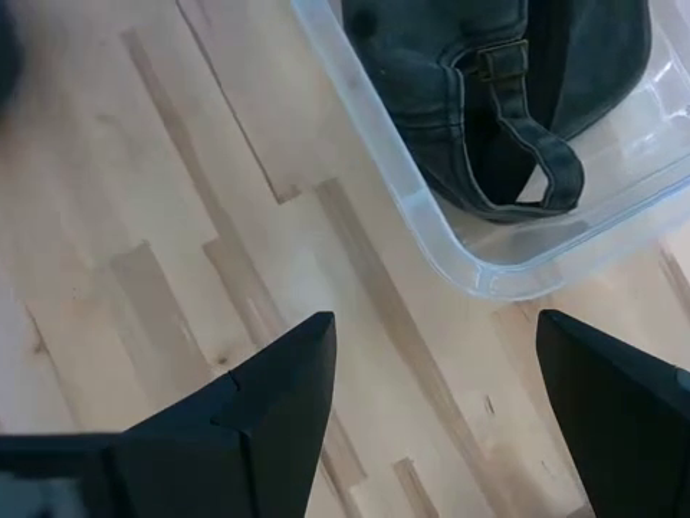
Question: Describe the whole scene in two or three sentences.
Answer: A dark cap with an adjustable strap and a metal buckle lies in a clear plastic container at the top right. The container sits on a light wooden surface made of joined strips. Two black gripper fingers reach in from the bottom of the view, with nothing between them but the bare wood.

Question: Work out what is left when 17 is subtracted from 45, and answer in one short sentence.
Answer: Subtracting 17 from 45 leaves 28.

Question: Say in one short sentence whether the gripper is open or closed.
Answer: The gripper is open.

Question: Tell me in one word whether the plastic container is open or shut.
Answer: Open

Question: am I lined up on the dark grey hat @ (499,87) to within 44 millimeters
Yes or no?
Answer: No.

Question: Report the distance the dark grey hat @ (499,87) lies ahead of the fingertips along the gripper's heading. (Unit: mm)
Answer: Approx. 130 millimeters.

